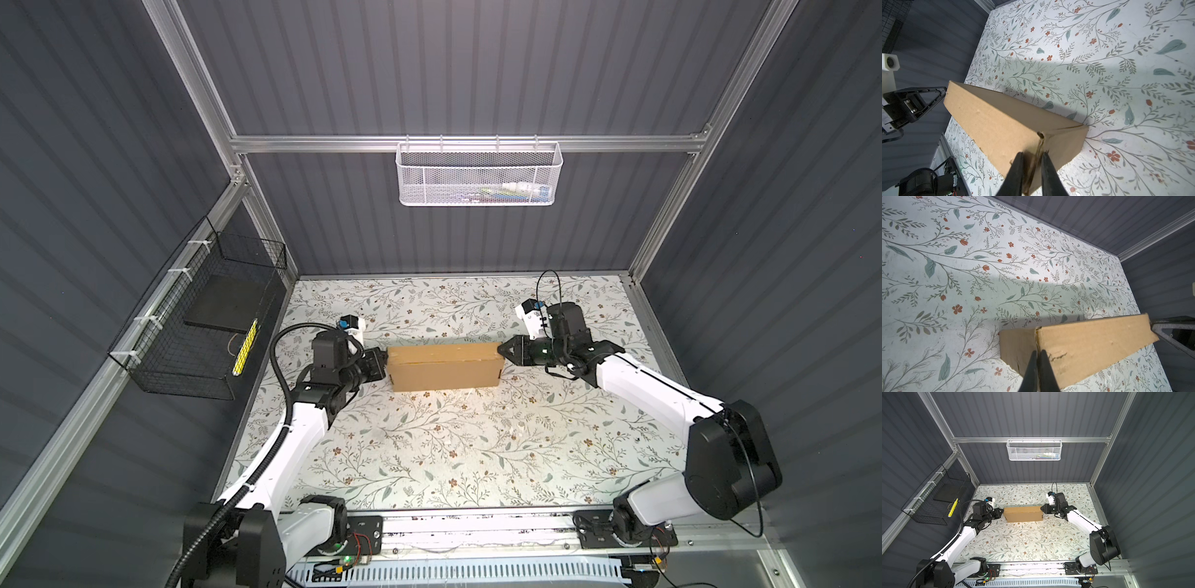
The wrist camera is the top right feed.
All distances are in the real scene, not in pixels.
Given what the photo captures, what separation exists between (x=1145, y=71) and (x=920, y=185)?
61.8 cm

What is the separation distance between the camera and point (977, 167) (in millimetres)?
378

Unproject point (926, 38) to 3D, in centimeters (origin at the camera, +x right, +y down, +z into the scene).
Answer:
(-48.1, -24.1, 49.8)

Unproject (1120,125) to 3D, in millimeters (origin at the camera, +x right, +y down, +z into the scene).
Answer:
(148, 47, 185)

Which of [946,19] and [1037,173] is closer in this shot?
[1037,173]

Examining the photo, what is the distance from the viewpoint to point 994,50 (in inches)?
19.45

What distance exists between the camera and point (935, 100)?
0.26 m

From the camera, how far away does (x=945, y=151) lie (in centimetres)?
55.9

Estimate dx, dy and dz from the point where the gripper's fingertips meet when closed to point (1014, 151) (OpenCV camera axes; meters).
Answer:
(-0.016, -0.002, 0.008)

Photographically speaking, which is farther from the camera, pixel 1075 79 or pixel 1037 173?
pixel 1075 79

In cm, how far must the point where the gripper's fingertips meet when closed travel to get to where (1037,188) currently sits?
2.5

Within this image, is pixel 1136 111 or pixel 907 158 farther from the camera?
pixel 907 158

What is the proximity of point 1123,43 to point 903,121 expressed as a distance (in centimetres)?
46.5

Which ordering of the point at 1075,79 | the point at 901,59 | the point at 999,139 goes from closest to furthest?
the point at 999,139, the point at 1075,79, the point at 901,59

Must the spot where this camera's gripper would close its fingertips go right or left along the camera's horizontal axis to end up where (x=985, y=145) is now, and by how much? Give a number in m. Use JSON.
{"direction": "left", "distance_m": 0.055}

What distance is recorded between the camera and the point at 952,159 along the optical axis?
48.3 cm

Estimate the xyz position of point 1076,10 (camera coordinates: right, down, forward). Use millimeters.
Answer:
(116, -210, 289)

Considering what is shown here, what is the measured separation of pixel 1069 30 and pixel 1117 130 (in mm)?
242

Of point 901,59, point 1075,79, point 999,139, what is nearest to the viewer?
point 999,139

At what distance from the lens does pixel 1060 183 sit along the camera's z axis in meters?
0.06

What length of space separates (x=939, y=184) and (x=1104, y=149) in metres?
0.52

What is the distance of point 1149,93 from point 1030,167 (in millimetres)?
212

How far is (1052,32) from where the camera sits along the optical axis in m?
0.32

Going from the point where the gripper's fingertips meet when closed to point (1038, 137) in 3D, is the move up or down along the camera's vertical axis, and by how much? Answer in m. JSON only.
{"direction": "up", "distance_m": 0.018}

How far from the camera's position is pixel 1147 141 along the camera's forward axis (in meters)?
0.16

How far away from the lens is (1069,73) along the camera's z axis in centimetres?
26.1

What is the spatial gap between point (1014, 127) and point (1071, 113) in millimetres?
164
